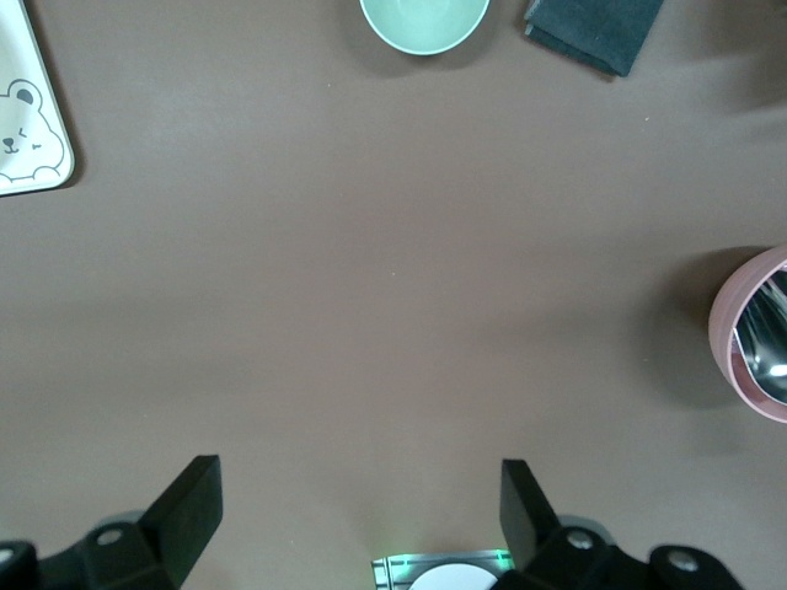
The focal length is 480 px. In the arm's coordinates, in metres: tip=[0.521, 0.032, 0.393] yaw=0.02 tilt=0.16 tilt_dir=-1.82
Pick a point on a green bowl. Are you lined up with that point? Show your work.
Green bowl: pixel (422, 27)
Spot straight below the gripper: (397, 258)
Gap right in the picture: about 0.029 m
Gap up in the picture: about 0.232 m
Picture right, in the arm's axes = (cos(yaw), sin(yaw)) = (cos(0.02), sin(0.02)) = (1.000, 0.020)
Picture up, in the arm's axes = (-sin(yaw), cos(yaw)) = (-0.020, 1.000)
Move = gap right * picture right + gap up * picture up = 0.029 * (1.000, 0.020) + 0.232 * (-0.020, 1.000) = (0.024, 0.233) m
Goal = tip + move = (0.521, 0.032) + (0.024, 0.233) = (0.545, 0.265) m
Distance to move = sqrt(0.024^2 + 0.233^2) = 0.234 m
Lined up (within 0.02 m)? 0.234 >= 0.02, so no
